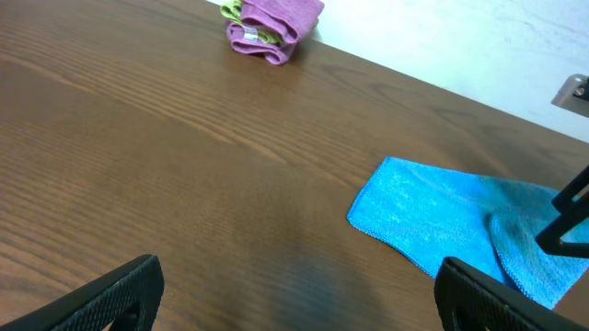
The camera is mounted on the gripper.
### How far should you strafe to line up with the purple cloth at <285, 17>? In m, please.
0.016 m to the left

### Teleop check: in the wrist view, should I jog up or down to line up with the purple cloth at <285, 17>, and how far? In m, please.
0.076 m up

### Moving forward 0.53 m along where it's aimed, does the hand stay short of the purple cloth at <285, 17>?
No

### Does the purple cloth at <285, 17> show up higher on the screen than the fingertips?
Yes

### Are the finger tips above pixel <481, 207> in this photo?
No

